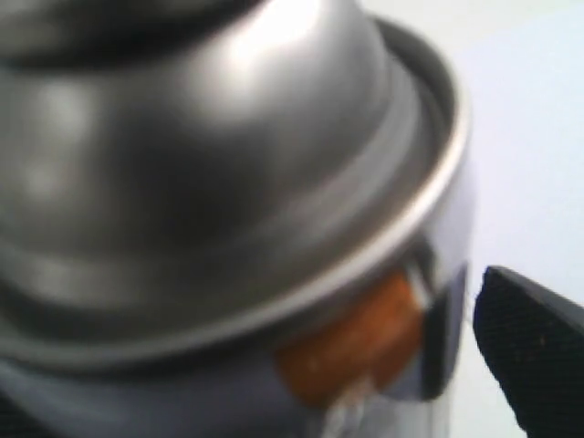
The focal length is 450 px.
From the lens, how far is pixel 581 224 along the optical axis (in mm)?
198

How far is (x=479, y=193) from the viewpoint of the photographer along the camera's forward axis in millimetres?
220

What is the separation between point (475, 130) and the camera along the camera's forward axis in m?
0.255

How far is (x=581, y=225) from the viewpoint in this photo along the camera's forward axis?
0.198 metres

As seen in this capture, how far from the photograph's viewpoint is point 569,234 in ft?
0.642

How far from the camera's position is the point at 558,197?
21.1 cm

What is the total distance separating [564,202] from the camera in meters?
0.208

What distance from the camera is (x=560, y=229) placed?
198mm

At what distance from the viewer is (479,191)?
22.1cm
